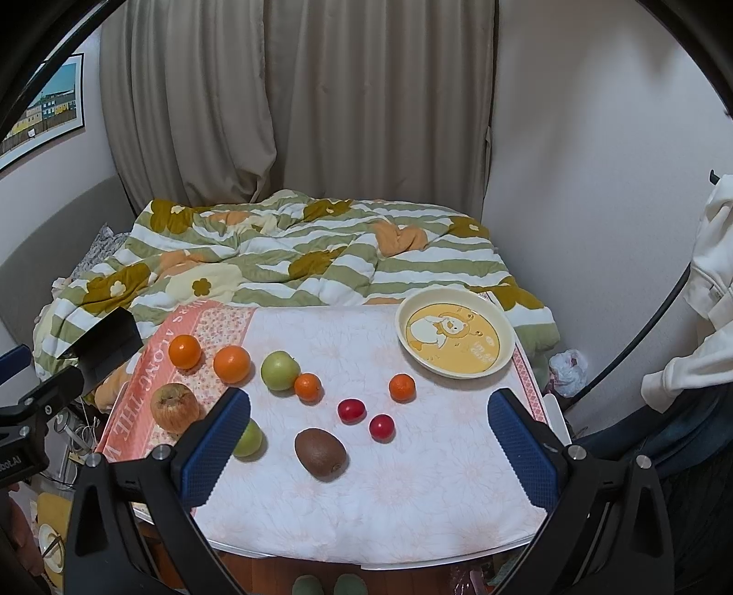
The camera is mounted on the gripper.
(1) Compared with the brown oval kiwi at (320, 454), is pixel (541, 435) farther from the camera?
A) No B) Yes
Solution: A
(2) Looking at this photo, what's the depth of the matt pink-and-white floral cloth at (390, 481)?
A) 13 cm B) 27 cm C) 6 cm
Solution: B
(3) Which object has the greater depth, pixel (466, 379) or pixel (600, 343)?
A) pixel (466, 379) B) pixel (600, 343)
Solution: B
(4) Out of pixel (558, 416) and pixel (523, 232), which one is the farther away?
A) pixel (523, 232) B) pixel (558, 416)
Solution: A
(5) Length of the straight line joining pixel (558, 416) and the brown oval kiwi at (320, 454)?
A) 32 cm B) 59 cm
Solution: A
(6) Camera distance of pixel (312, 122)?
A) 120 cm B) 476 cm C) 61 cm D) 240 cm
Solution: A
